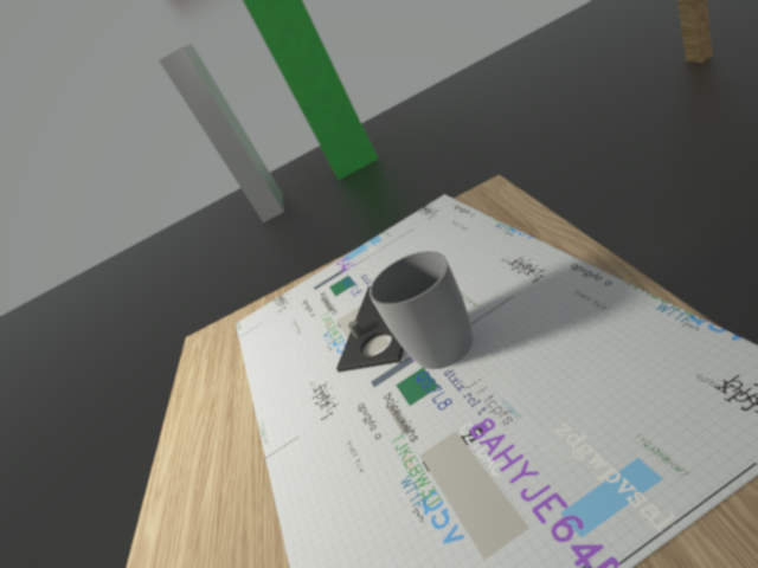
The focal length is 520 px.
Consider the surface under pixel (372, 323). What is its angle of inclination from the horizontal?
0 degrees.

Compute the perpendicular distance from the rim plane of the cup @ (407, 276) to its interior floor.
106 mm.

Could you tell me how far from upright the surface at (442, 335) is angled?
5 degrees.

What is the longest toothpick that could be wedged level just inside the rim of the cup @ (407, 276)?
89 mm.

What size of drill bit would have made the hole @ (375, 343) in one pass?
45 mm.

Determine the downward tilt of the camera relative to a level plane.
29 degrees.

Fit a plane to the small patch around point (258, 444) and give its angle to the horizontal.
3 degrees.

